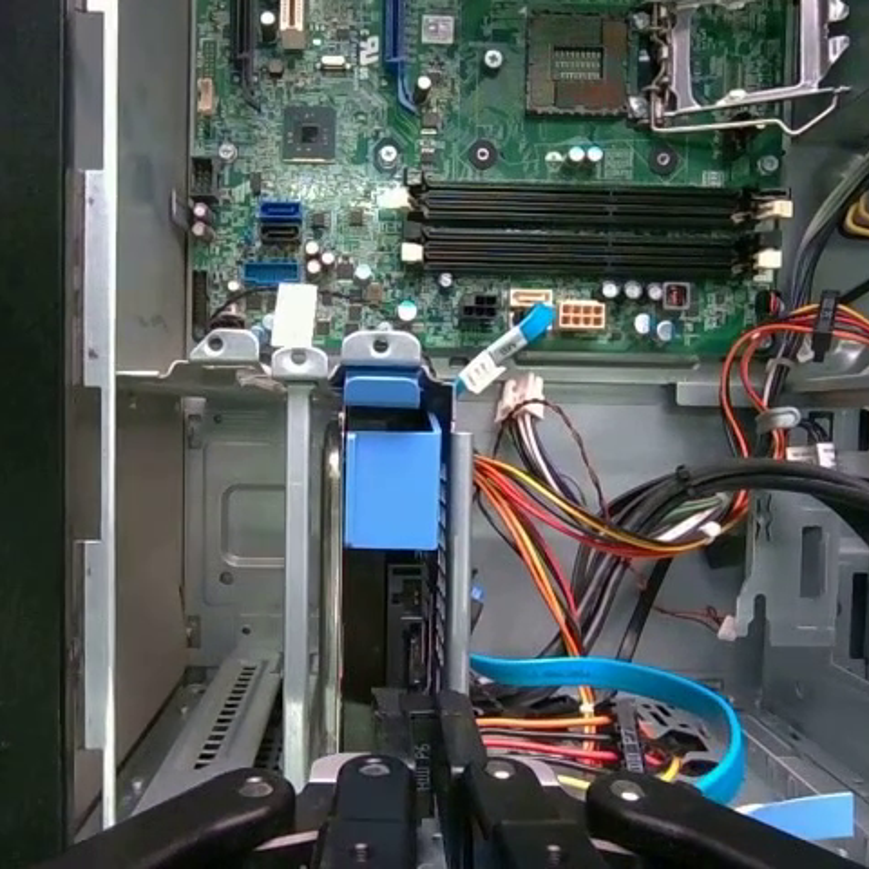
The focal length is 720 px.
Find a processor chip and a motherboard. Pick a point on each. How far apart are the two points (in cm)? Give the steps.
Processor chip: at (578, 53), depth ≈ 29.2 cm
Motherboard: at (449, 163), depth ≈ 29.4 cm
Gap in the image plane ≈ 7.0 cm
Depth gap = 29.4 − 29.2 = 0.2 cm
Straight-line distance = √(gap in the image plane² + depth gap²) = √(7.0² + 0.2²) = 7.0 cm
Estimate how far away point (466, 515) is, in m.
0.169
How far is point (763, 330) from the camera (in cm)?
27.4
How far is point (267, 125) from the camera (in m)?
0.293
